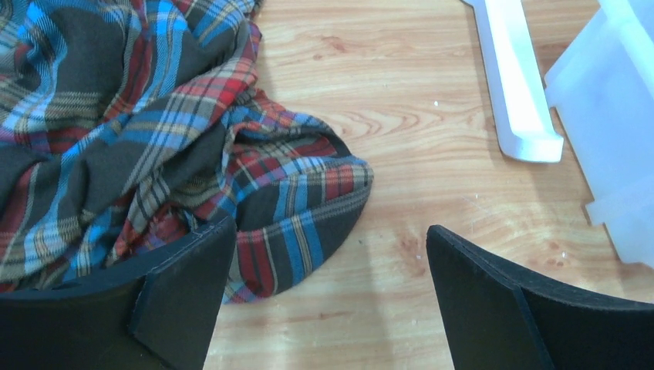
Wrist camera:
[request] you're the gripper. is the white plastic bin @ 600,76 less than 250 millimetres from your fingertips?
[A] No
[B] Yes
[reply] [B] Yes
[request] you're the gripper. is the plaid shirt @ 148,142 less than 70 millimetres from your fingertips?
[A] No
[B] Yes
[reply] [A] No
